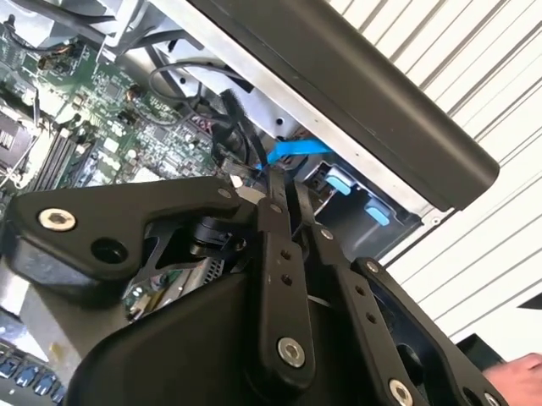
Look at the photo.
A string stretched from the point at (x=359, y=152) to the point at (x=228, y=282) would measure 11.5 centimeters.
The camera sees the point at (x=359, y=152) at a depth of 17.3 centimeters.
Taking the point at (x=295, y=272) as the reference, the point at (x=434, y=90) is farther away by 21.7 centimeters.
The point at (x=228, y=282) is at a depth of 8.5 centimeters.
